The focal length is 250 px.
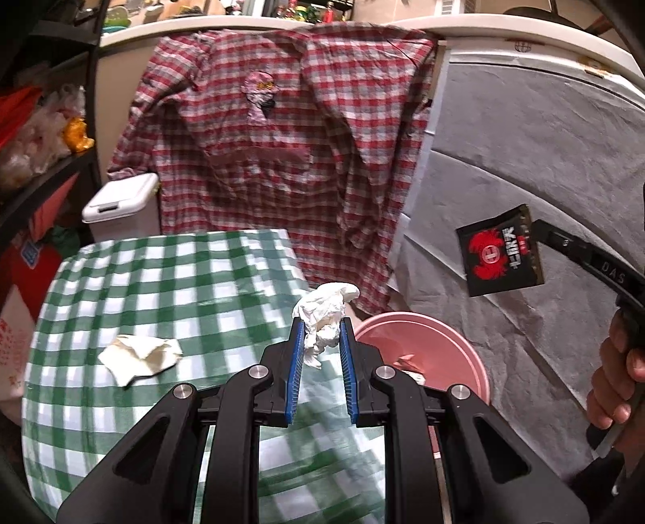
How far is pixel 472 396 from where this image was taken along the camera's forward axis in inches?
2.39

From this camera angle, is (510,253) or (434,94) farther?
(434,94)

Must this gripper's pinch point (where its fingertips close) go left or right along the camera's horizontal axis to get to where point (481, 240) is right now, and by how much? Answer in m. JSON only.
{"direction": "right", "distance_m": 0.154}

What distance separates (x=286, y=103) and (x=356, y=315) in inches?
25.01

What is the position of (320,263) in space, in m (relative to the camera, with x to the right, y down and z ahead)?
(-0.008, 0.004, 0.765)

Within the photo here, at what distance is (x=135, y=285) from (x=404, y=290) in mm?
529

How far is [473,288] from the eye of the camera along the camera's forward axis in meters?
0.21

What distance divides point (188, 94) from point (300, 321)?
70.8 centimetres

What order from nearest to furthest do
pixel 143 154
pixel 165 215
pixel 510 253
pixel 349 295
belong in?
pixel 349 295 → pixel 510 253 → pixel 143 154 → pixel 165 215

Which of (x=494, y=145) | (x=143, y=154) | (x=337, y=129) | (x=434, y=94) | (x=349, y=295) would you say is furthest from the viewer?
(x=143, y=154)

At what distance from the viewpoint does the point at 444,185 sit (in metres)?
0.41

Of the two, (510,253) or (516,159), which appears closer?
(510,253)

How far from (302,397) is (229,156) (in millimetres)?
623

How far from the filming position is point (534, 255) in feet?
0.51

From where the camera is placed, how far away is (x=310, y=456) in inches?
7.16

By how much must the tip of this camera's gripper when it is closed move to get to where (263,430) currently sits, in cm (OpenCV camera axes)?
(-5.9, 12.9, 6.7)

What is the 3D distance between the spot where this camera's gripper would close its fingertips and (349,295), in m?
0.02

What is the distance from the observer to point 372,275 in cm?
65.6

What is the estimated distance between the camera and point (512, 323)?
30.1 centimetres

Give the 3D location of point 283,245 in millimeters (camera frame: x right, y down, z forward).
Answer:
(-73, -31, 455)

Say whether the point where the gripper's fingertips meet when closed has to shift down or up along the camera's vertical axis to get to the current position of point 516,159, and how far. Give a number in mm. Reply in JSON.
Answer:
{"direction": "up", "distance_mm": 191}

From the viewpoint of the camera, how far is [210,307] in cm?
30.7

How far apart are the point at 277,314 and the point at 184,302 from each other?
13.4 centimetres

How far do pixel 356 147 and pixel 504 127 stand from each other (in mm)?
308

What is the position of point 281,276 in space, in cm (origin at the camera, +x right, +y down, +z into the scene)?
(-6.4, 2.2, 38.0)

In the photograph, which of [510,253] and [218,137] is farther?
[218,137]

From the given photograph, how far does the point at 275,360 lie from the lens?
89 millimetres
